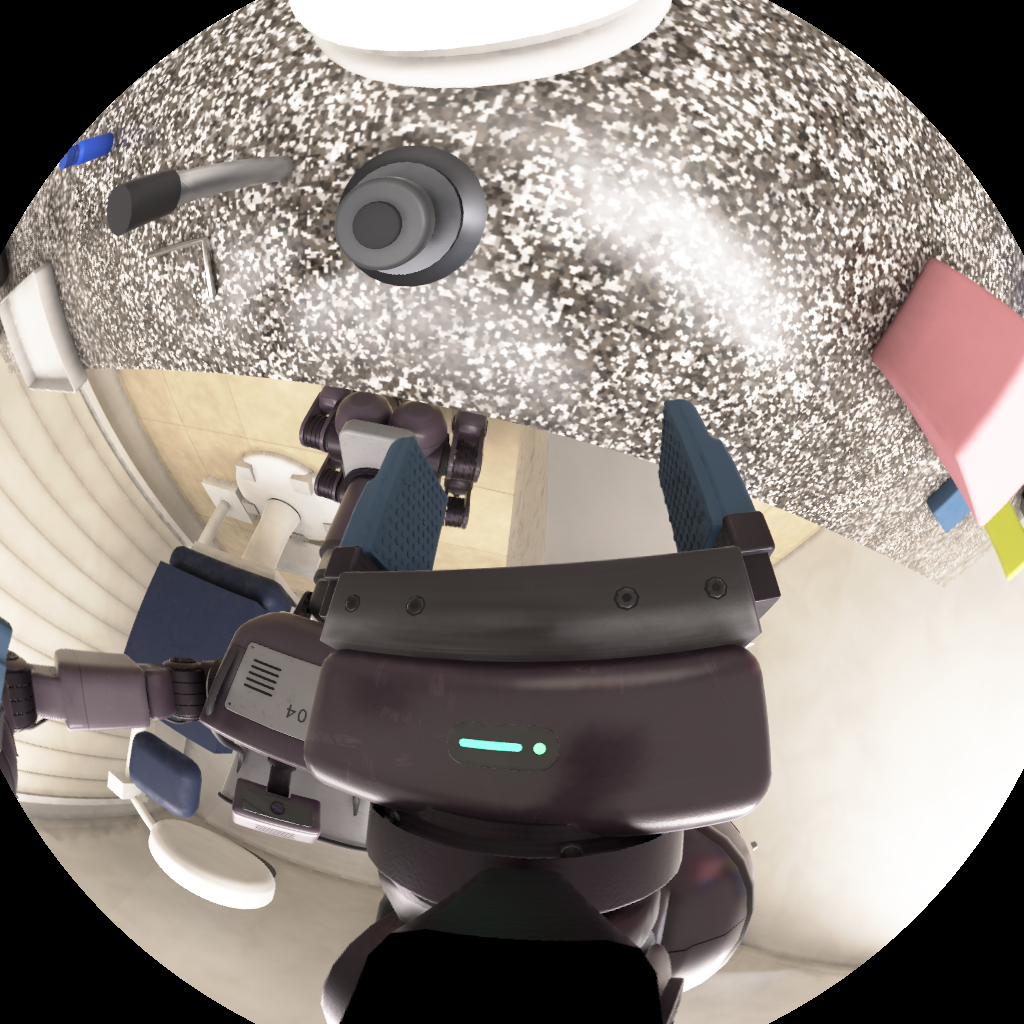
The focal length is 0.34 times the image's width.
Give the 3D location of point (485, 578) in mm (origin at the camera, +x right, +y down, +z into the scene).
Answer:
(-5, 14, 70)

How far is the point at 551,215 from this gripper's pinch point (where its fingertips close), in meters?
0.155

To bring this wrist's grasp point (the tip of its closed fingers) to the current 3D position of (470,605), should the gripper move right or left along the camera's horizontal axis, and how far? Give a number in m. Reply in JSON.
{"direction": "left", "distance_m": 0.020}

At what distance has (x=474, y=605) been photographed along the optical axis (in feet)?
0.220

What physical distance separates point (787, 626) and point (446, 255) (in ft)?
9.059

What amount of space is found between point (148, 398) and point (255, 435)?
1.012m

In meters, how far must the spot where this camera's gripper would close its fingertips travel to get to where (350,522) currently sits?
0.073

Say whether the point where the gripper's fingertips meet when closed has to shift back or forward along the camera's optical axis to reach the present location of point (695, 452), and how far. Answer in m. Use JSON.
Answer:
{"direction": "back", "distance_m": 0.042}

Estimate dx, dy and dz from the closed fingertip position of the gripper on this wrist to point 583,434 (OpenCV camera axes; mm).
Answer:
(50, -44, 157)

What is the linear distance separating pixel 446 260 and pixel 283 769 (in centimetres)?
68.9

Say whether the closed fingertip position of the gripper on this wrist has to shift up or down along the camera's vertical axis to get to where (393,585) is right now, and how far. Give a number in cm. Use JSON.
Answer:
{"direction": "down", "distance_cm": 3.9}

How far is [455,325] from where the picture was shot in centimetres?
21.6

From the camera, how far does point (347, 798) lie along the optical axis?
0.435 meters

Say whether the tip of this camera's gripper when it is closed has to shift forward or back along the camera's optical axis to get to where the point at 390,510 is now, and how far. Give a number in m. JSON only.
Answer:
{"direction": "back", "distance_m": 0.023}

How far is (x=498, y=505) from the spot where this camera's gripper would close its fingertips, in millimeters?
1695

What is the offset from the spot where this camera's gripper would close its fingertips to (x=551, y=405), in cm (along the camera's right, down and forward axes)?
(2.0, -6.3, 13.7)

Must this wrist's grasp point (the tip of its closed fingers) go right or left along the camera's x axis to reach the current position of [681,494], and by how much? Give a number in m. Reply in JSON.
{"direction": "right", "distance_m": 0.041}

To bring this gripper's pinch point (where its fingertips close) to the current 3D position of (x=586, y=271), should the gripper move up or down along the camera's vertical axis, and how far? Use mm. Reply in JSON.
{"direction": "up", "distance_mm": 130}

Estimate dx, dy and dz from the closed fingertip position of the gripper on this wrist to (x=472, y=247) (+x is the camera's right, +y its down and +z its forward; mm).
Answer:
(-36, -142, 41)

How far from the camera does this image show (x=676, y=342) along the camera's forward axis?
8.16 inches
